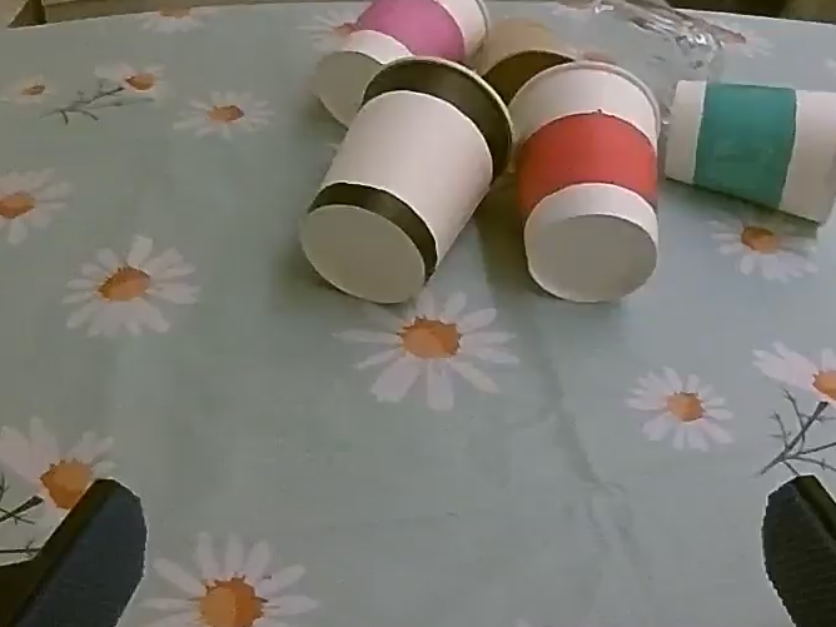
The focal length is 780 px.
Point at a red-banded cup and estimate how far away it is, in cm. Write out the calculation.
Pixel: (583, 120)
Edges: (517, 181), (656, 181)
Size in pixels = 656 - 517 = 139 px
Real size: about 5.9 cm
Distance from the camera = focal length * real size / size in pixels = 780 * 5.9 / 139 = 33.1 cm
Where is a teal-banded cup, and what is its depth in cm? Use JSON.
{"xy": [765, 143], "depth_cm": 36.1}
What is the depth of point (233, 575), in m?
0.222
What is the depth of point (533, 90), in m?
0.349
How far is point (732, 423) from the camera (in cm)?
28.6
